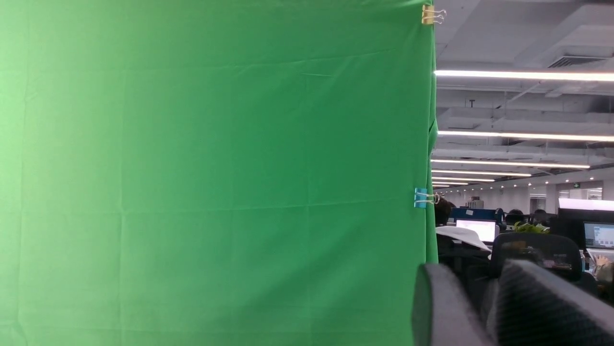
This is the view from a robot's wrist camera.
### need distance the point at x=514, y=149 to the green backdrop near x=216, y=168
762.9 cm

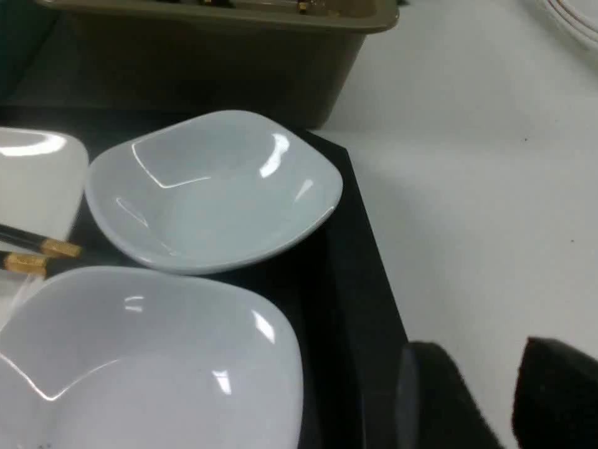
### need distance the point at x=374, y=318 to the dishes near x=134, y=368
10.7 cm

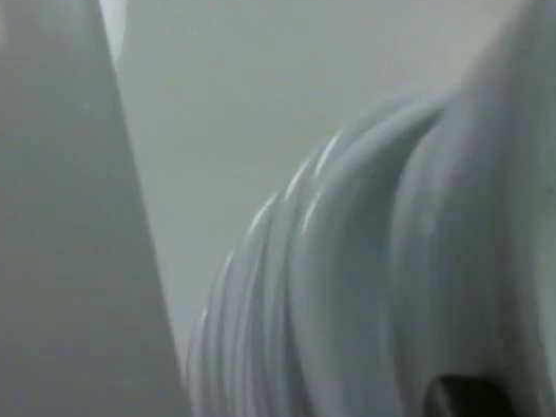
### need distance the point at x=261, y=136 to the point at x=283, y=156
0.9 cm

